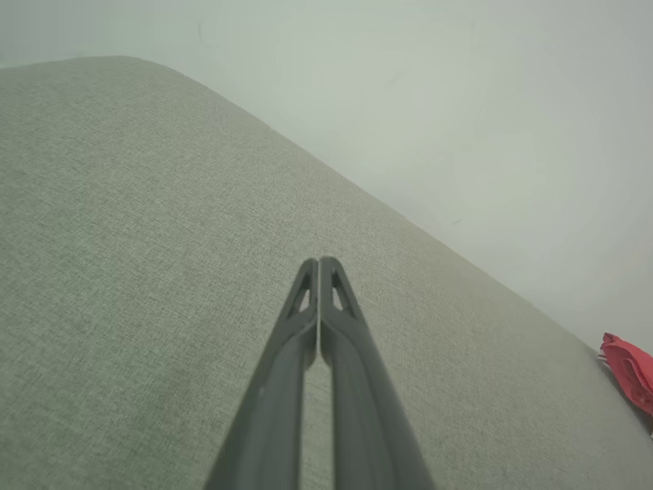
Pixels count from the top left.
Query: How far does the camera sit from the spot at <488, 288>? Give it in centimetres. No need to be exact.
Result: Approximately 46 centimetres.
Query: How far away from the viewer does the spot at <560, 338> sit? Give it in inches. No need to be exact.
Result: Approximately 20 inches.
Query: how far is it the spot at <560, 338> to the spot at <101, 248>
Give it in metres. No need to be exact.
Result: Approximately 0.60 metres.
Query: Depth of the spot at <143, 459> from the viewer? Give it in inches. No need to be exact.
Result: Approximately 6 inches.
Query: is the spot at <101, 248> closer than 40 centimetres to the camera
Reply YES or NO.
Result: YES.
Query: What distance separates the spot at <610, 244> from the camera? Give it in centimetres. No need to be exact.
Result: Approximately 66 centimetres.
